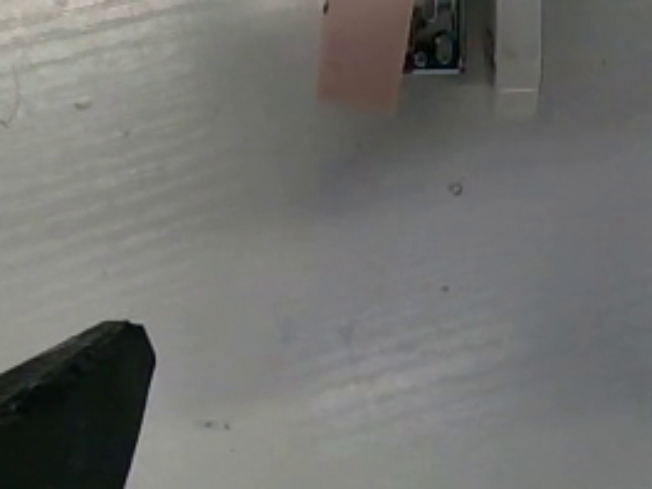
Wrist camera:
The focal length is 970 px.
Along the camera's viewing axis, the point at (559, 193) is twenty centimetres out.
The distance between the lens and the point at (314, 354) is twenty-two centimetres.
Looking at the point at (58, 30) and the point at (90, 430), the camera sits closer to the point at (90, 430).
